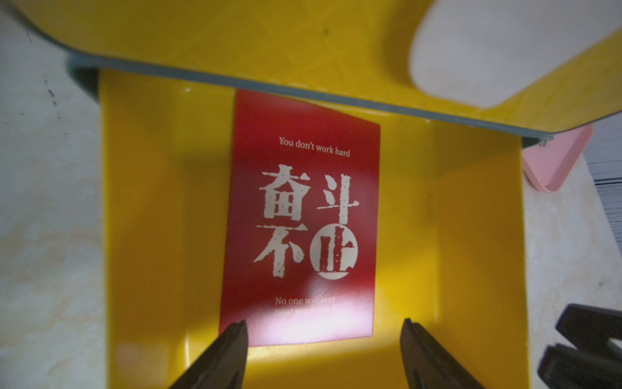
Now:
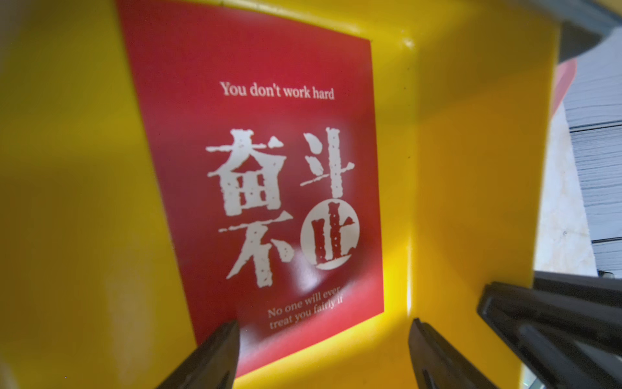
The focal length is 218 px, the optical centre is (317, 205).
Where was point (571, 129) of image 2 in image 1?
[598, 182]
